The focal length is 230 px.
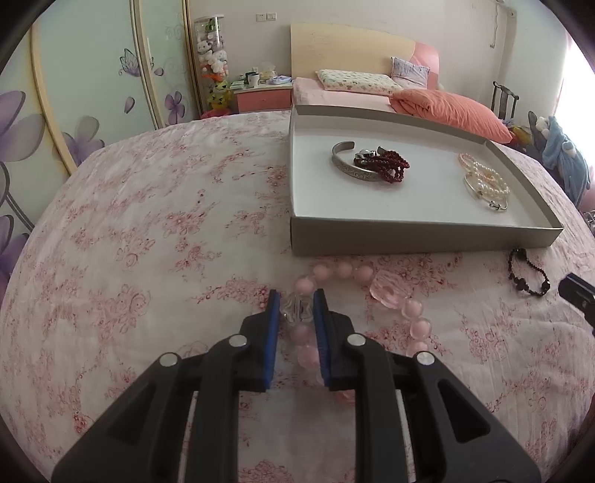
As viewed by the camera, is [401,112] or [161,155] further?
[401,112]

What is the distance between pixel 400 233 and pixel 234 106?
2001 millimetres

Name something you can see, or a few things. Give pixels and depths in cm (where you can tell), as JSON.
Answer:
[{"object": "grey tray", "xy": [409, 234], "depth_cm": 13.0}, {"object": "pink bead bracelet", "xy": [342, 271]}]

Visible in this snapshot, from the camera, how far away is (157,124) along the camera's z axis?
43.78 inches

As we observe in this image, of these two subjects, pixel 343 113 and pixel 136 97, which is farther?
pixel 136 97

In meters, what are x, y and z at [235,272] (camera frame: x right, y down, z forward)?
(-0.038, 0.019, 0.141)

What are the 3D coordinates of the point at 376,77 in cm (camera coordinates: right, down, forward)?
(67.0, -139.0, 146.8)

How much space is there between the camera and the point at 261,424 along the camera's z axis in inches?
3.33

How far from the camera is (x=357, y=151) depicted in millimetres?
234

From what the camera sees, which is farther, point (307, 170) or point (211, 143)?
point (211, 143)

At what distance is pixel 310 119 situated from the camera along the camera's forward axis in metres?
0.252

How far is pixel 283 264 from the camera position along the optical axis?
14.5 cm

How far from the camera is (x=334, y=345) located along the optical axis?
0.272ft

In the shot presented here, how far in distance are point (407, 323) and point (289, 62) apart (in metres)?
2.187

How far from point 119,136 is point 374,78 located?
72.47 inches

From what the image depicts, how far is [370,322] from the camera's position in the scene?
0.392ft

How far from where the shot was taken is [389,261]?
14.6cm

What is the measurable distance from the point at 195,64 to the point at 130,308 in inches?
86.57
